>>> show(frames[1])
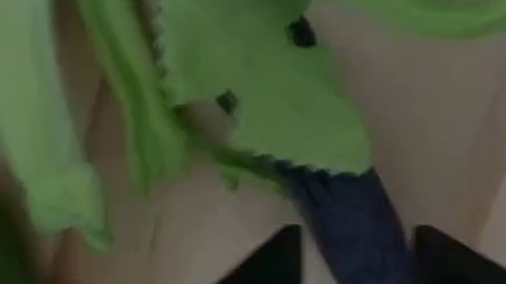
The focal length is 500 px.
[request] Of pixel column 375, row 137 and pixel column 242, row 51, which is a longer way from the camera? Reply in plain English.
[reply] It would be pixel column 375, row 137.
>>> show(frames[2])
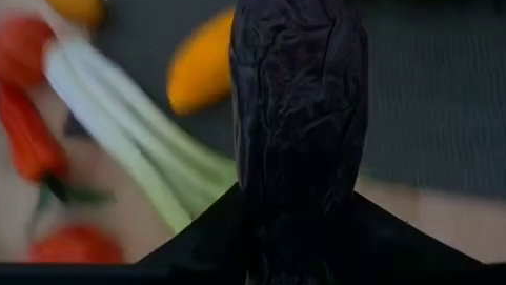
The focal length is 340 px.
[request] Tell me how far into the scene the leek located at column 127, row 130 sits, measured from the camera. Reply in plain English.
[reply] Looks like 30.6 centimeters.
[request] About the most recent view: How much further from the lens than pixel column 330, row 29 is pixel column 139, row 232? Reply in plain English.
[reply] About 23.6 centimeters.
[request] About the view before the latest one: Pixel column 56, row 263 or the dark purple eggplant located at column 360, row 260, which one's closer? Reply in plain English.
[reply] The dark purple eggplant located at column 360, row 260 is in front.
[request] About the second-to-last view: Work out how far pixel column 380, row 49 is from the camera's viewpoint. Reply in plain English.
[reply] I'd say 16.4 centimeters.
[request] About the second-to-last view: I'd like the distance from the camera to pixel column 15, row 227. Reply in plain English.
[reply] Roughly 17.7 centimeters.
